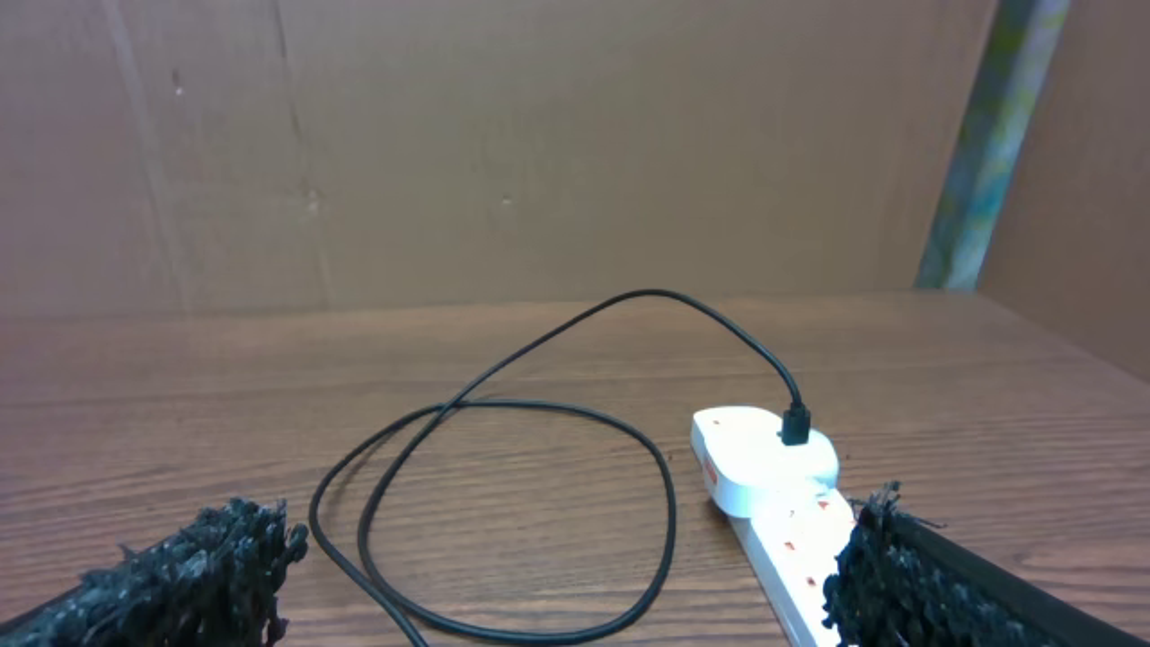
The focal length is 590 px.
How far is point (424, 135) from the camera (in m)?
0.561
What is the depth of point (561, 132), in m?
0.572
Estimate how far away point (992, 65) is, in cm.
59.5
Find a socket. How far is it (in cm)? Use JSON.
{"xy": [773, 495], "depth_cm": 30.7}
